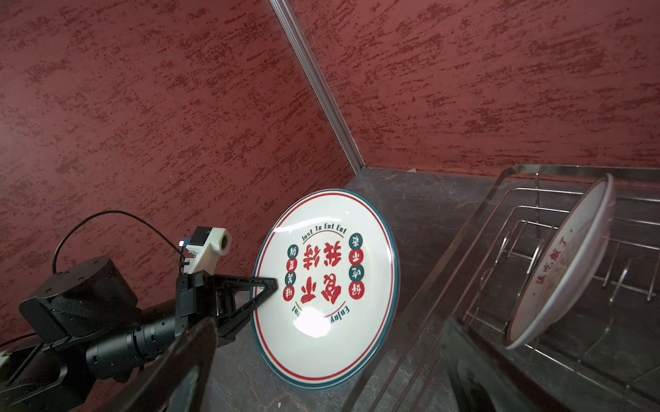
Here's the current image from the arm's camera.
Lining up with the dish rack at (592, 361) — what's the left/right and up/down move for the gripper, in cm? Answer in a sentence. -> Go 28 cm right and 16 cm down.
The plate at (328, 255) within 13 cm of the fingers' ends? -> No
I'd like the distance from the camera to the dish rack at (592, 361). Answer in cm. Answer in a sentence. -> It's about 24 cm away.
